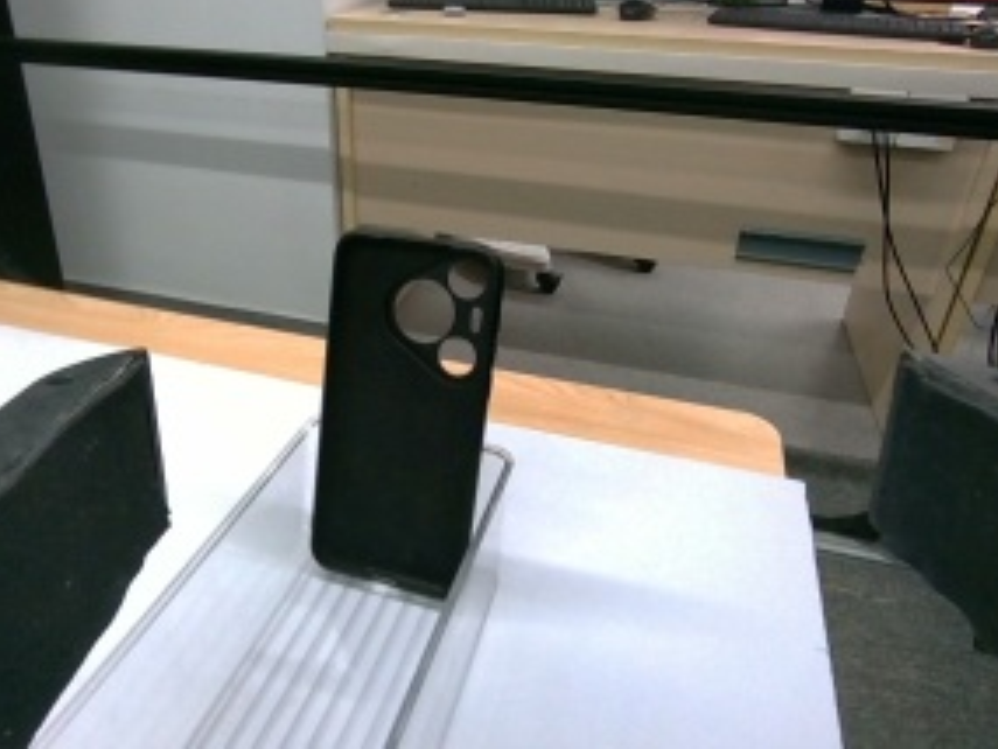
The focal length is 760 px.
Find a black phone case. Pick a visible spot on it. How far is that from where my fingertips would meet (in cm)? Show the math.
Where the fingertips would meet: pixel (506, 372), depth ≈ 11.2 cm
Black phone case: pixel (418, 285), depth ≈ 34.4 cm
Forward = object depth - fingertip depth = 34.4 - 11.2 = 23.2 cm
Right of the fingertips ≈ -2.1 cm
Down from the fingertips ≈ -2.6 cm
Distance = √(forward² + right² + down²) = √(23.2² + (-2.1)² + (-2.6)²) = 23.4 cm
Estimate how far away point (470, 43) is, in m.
1.380
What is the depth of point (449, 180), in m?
1.561
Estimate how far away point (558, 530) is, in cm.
40.2
